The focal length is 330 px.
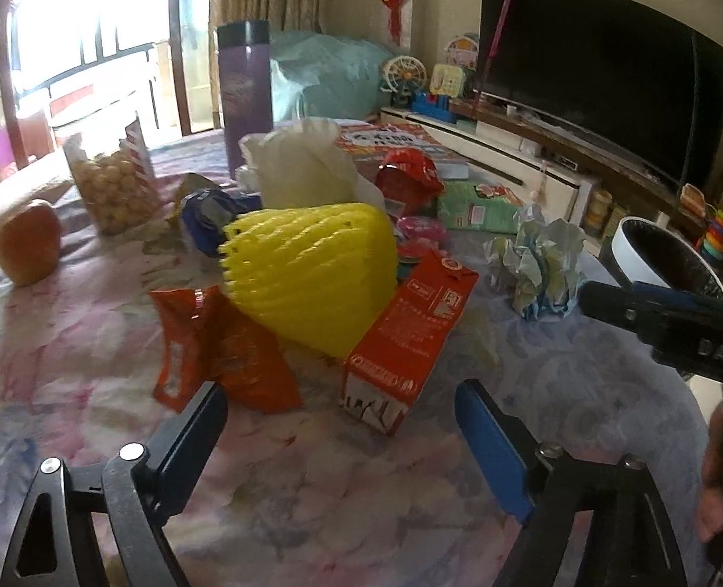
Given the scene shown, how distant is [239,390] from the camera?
14.1cm

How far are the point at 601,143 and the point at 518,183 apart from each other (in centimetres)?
44.6

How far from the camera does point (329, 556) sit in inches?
3.79

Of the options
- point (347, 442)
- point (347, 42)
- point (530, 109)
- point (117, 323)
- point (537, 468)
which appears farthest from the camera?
point (347, 42)

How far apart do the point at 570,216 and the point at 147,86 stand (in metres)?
3.601

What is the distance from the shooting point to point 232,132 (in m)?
0.310

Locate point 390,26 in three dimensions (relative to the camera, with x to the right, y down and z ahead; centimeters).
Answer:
(20.4, -163.0, 150.7)

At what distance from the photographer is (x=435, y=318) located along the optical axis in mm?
140

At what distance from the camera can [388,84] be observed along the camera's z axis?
152.9 centimetres

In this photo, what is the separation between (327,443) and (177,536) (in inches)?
3.20

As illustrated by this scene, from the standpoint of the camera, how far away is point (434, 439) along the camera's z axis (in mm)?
137

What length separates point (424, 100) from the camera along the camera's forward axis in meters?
1.491

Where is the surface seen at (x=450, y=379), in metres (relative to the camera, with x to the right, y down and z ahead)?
(0.046, 0.044, 0.161)

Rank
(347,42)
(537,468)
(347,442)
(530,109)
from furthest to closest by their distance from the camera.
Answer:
(347,42)
(530,109)
(347,442)
(537,468)

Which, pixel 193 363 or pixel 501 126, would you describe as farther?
pixel 501 126

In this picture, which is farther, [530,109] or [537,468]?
[530,109]

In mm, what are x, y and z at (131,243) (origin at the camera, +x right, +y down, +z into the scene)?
(-208, -47, 243)

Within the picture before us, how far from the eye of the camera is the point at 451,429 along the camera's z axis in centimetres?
14.1

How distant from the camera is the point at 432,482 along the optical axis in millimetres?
121

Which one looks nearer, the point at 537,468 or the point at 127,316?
the point at 537,468

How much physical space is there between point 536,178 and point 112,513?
1456 millimetres

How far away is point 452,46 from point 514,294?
6.127ft

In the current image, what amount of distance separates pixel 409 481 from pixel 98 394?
0.170m
